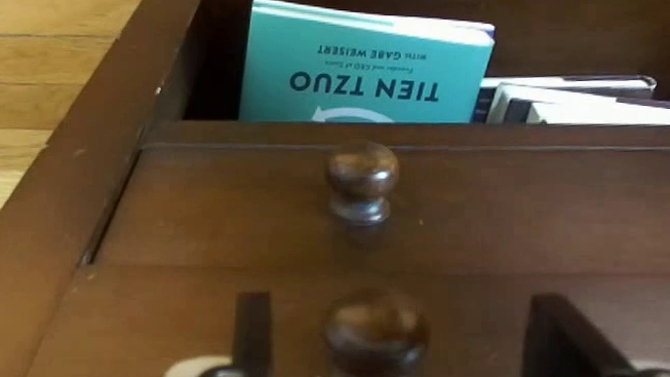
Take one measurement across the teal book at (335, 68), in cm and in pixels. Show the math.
Physical span ≈ 16.0 cm
Opposite edges: (247, 59), (479, 84)
Span in pixels = √((479 − 247)² + (84 − 59)²) = 233 px
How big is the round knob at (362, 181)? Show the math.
Physical span ≈ 3.0 cm
Opposite edges: (362, 142), (362, 224)
Span in pixels = 224 − 142 = 82 px
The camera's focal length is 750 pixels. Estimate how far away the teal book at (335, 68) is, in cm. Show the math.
Distance = focal length × physical span ÷ span in pixels = 750 × 16.0 ÷ 233 = 51.5 cm
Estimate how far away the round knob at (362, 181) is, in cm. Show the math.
Distance = focal length × physical span ÷ span in pixels = 750 × 3.0 ÷ 82 = 27.4 cm
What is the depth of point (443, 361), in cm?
20.6
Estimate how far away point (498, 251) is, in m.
0.25
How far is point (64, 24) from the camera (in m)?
0.76
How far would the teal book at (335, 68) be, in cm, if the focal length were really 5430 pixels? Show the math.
Distance = focal length × physical span ÷ span in pixels = 5430 × 16.0 ÷ 233 = 372.9 cm
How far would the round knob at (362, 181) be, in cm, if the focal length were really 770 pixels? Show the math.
Distance = focal length × physical span ÷ span in pixels = 770 × 3.0 ÷ 82 = 28.2 cm
